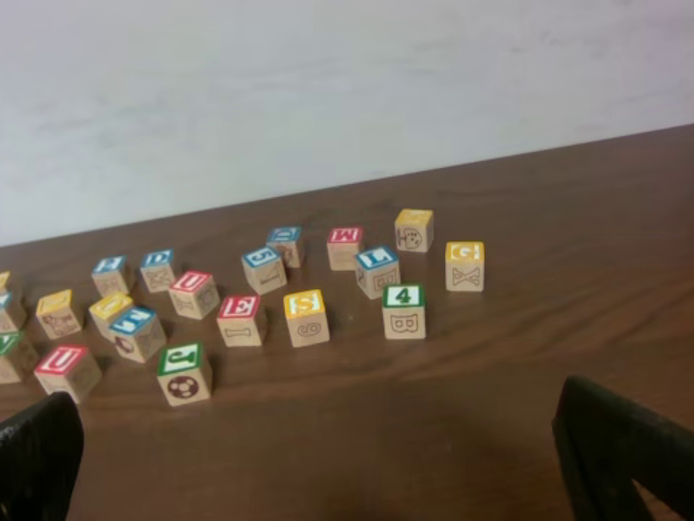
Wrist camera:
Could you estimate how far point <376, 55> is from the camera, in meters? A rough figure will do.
0.54
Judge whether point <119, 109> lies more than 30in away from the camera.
no
